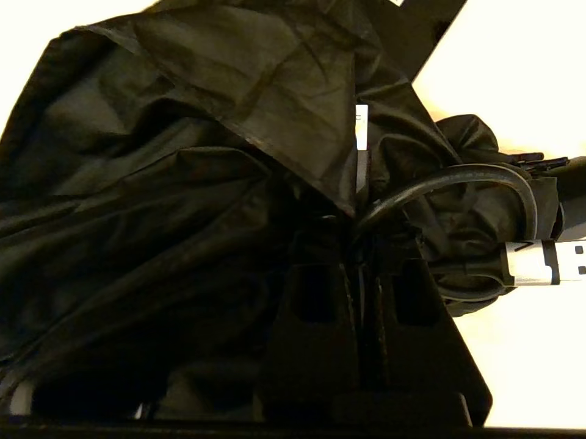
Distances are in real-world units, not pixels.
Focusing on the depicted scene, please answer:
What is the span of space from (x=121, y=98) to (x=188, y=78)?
0.095 feet

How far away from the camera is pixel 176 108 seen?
14.5 centimetres

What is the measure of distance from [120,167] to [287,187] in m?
0.06

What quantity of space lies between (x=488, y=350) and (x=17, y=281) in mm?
187

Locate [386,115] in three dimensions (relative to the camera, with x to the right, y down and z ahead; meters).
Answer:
(0.033, -0.037, 0.136)

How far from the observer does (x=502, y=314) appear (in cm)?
16.5

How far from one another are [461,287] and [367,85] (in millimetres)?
84

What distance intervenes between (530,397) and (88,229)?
0.19 m

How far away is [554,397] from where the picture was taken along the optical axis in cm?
16.2

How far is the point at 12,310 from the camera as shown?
0.478 feet

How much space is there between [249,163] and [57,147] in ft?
0.26

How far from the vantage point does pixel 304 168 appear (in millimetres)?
127

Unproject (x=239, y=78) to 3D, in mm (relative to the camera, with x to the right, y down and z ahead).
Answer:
(-18, -49, 137)

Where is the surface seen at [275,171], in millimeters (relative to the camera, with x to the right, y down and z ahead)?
(-6, -17, 142)

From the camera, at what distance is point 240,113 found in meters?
0.13

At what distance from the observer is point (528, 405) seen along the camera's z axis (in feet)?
0.53

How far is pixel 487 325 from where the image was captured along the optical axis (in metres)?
0.16

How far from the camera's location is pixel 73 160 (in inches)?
6.00
